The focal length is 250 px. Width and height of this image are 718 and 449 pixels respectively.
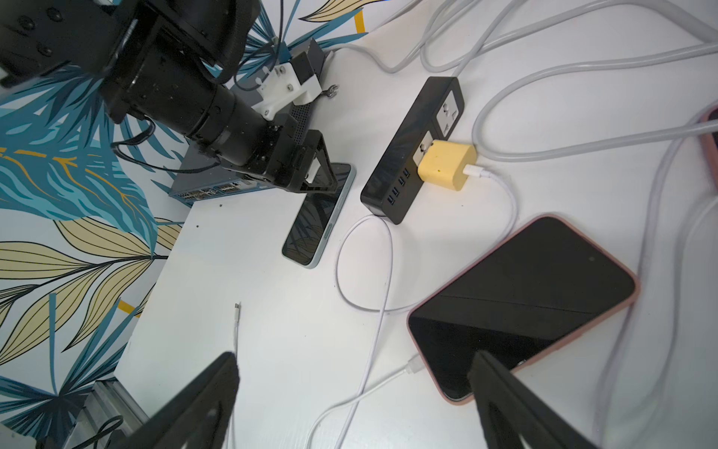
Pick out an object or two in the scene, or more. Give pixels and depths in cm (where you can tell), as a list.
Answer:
- black power strip [411, 152]: 25.7 cm
- phone [524, 299]: 18.7 cm
- white charging cable [413, 366]
- yellow charger [446, 170]: 24.8 cm

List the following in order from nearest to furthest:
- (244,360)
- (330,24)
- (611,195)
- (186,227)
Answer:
(611,195), (244,360), (330,24), (186,227)

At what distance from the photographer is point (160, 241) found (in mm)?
663

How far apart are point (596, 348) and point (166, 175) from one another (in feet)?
2.834

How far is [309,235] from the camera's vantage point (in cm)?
34.6

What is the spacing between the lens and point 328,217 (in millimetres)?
339

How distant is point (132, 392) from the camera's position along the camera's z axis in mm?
451

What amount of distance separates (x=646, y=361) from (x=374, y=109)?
374 mm

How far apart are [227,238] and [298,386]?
0.313m

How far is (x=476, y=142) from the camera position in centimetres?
26.3

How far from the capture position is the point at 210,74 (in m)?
0.211

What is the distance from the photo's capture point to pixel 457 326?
0.670 ft

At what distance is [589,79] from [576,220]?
13.6 centimetres

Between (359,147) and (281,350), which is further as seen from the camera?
(359,147)

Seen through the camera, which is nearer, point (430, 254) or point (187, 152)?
point (430, 254)

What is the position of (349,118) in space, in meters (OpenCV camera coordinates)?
(-0.007, -0.162, 0.425)

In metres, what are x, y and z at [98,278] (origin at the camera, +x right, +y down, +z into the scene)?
(-0.571, 0.119, 0.564)

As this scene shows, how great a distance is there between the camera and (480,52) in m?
0.319
